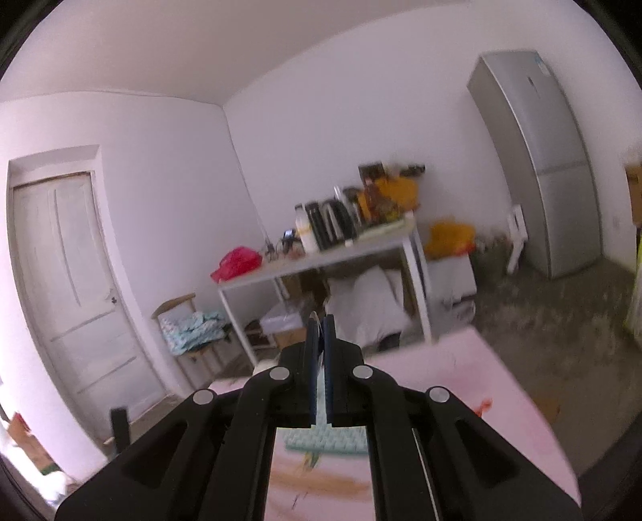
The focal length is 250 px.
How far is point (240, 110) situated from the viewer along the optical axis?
94.45 inches

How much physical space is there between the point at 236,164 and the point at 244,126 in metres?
0.472

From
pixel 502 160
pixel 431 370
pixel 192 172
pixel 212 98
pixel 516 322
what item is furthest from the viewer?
pixel 212 98

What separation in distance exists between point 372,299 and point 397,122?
60.14 inches

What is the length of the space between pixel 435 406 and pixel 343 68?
264.8cm

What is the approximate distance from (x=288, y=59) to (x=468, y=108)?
6.361 ft

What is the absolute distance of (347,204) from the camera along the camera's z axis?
1.167m

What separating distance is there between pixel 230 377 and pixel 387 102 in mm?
2645

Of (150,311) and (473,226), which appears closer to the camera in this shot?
(150,311)

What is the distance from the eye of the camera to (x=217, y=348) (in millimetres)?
1822

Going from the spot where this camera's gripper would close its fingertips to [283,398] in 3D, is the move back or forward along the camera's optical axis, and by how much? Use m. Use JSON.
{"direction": "back", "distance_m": 0.057}

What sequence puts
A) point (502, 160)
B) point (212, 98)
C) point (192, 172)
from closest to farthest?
point (502, 160)
point (192, 172)
point (212, 98)

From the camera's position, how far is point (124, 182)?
137.6cm

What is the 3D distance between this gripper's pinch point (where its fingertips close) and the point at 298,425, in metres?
0.064

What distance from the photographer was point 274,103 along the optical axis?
2220 millimetres

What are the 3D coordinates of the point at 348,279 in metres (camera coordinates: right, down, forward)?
(0.211, 0.102, 1.707)

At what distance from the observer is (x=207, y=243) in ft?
6.597

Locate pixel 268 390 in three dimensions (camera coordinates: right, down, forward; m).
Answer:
(-0.016, 0.040, 0.070)

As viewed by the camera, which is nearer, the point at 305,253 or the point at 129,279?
the point at 305,253

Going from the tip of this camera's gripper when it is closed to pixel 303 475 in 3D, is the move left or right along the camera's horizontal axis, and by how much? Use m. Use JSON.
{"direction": "left", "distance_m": 0.024}

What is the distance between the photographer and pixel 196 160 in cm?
204.9

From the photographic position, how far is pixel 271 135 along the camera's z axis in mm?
2337

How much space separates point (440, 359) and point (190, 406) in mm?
545

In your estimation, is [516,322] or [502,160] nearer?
[516,322]

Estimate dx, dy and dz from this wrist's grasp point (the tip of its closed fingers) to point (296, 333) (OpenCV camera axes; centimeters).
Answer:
(-12.6, 37.4, 130.4)

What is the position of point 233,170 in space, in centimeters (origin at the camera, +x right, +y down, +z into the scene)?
(-92.9, -103.6, 248.9)

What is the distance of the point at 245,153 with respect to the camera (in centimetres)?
252.3
